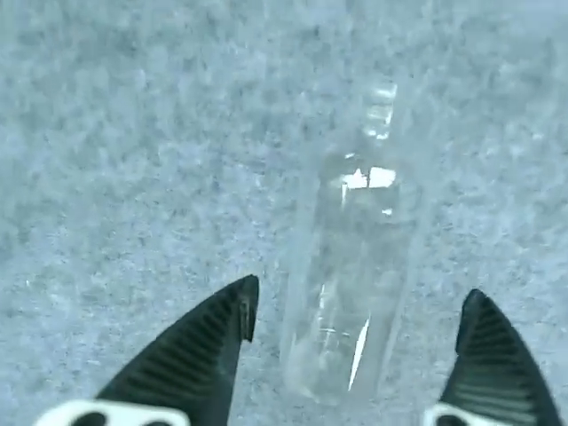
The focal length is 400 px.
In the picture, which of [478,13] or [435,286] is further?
[435,286]

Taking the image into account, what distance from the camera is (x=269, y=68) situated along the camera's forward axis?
131 millimetres

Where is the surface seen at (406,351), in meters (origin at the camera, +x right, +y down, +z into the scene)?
(0.050, 0.062, 0.180)

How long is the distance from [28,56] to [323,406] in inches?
7.59

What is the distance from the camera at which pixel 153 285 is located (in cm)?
17.2

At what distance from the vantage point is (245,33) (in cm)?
12.7

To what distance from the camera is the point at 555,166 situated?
0.458 feet

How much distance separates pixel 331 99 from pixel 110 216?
0.317 feet

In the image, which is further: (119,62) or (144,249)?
(144,249)

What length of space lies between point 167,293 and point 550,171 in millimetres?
156

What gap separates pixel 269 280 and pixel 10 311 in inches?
4.81

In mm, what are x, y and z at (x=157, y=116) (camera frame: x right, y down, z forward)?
(-48, -34, 140)

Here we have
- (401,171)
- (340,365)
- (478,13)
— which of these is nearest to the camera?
(478,13)

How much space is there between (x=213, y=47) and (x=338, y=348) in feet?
0.442

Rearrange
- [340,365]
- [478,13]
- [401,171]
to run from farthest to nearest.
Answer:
[340,365] → [401,171] → [478,13]

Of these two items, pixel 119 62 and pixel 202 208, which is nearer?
pixel 119 62

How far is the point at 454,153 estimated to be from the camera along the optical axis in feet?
0.458

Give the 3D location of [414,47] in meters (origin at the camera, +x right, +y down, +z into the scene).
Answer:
(0.038, -0.052, 0.126)

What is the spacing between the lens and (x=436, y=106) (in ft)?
0.436

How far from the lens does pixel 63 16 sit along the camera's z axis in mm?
128

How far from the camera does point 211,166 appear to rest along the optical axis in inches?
5.77

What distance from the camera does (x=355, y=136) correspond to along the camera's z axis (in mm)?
139

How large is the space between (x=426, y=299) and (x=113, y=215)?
0.132 meters
